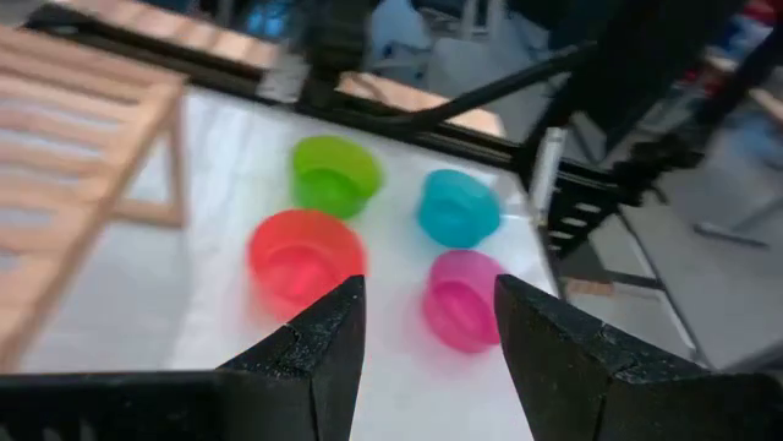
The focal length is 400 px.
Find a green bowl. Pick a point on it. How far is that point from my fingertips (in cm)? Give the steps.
Where the fingertips would meet: pixel (432, 294), depth ≈ 11.0 cm
Green bowl: pixel (338, 178), depth ≈ 50.6 cm
Forward = object depth − fingertip depth = 50.6 − 11.0 = 39.6 cm
Right of the fingertips ≈ -8.3 cm
Down from the fingertips ≈ -7.8 cm
Straight-line distance = √(forward² + right² + down²) = √(39.6² + (-8.3)² + (-7.8)²) = 41.2 cm
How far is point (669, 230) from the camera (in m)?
2.605
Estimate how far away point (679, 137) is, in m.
0.669
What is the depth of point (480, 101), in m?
0.608
